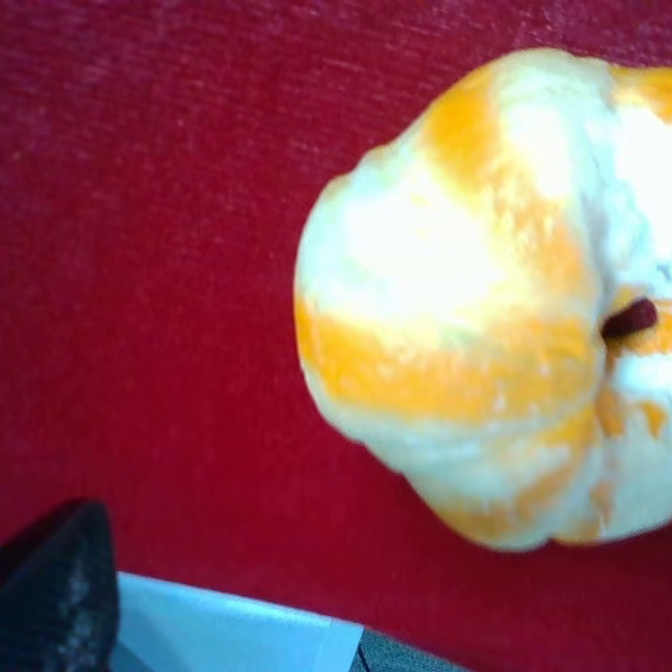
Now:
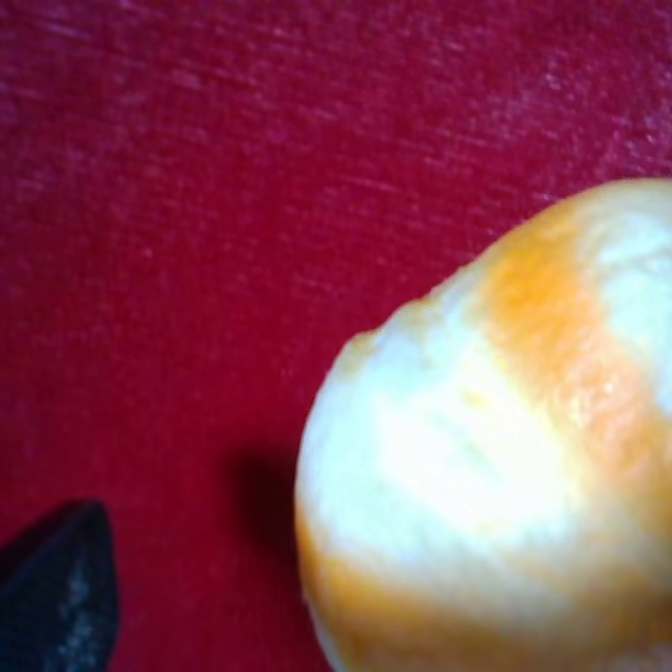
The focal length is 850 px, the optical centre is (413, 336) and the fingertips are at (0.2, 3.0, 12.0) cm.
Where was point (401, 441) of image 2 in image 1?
[369, 231]
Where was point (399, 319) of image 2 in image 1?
[367, 158]
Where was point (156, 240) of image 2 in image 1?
[186, 112]
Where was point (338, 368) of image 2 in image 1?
[322, 196]
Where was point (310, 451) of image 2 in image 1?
[304, 249]
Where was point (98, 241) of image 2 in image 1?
[143, 114]
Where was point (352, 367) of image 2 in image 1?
[333, 193]
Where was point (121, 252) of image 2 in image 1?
[160, 123]
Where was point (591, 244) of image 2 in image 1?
[497, 87]
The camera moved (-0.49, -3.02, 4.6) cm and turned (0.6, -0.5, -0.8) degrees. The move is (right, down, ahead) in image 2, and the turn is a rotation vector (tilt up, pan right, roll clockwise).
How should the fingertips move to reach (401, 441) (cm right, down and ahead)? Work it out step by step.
In image 1: (369, 231)
Lens distortion: small
With the camera's turn undone = (369, 231) rotated by (-0.6, 0.5, 0.8) degrees = (378, 240)
Parallax in y = 240 − 441 = -201 px
Pixels from centre = 240 − 336 = -96 px
Depth = (focal length × move down − pixels from centre × move ahead) / parallax = (850 × (-3.02) − (-96) × 4.6) / (-201) = (-2567 − (-441.6)) / (-201) = -2125.4 / (-201) = 10.6 cm
Right of the camera = (x − centre x) × depth / focal length = (401 − 413) × 10.6 / 850 = -0.1 cm
Down from the camera = (y − centre y) × depth / focal length = (441 − 336) × 10.6 / 850 = 1.3 cm
From the fingertips = (right, down, depth) − fingertips = (-0.1, 1.3, 10.6) − (0.2, 3.0, 12.0) = (-0.3, -1.7, -1.4) cm
Would closing now pinch that exact spot? no
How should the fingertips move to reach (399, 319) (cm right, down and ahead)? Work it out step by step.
In image 1: (367, 158)
Lens distortion: small
With the camera's turn undone = (367, 158) rotated by (-0.6, 0.5, 0.8) degrees = (377, 167)
Parallax in y = 167 − 319 = -152 px
Pixels from centre = 167 − 336 = -169 px
Depth = (focal length × move down − pixels from centre × move ahead) / parallax = (850 × (-3.02) − (-169) × 4.6) / (-152) = (-2567 − (-777.4)) / (-152) = -1789.6 / (-152) = 11.8 cm
Right of the camera = (x − centre x) × depth / focal length = (399 − 413) × 11.8 / 850 = -0.2 cm
Down from the camera = (y − centre y) × depth / focal length = (319 − 336) × 11.8 / 850 = -0.2 cm
From the fingertips = (right, down, depth) − fingertips = (-0.2, -0.2, 11.8) − (0.2, 3.0, 12.0) = (-0.4, -3.2, -0.2) cm
Would closing now pinch that exact spot? no
